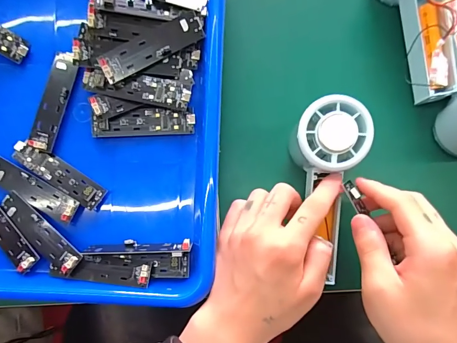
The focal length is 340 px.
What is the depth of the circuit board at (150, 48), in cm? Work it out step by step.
Endpoints: (102, 71), (202, 20)
Actual size ≈ 9.6 cm
Size in the image = √((202 - 102)² + (71 - 20)²) = 112 px
Depth = focal length × actual size / size in the image = 340 × 9.6 / 112 = 29.1 cm
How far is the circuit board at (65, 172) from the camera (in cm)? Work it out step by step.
Endpoints: (14, 145), (102, 202)
Actual size ≈ 9.4 cm
Size in the image = √((102 - 14)² + (202 - 145)²) = 105 px
Depth = focal length × actual size / size in the image = 340 × 9.4 / 105 = 30.4 cm
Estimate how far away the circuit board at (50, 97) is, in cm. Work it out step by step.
Endpoints: (70, 53), (38, 149)
Actual size ≈ 9.2 cm
Size in the image = √((70 - 38)² + (149 - 53)²) = 101 px
Depth = focal length × actual size / size in the image = 340 × 9.2 / 101 = 31.0 cm
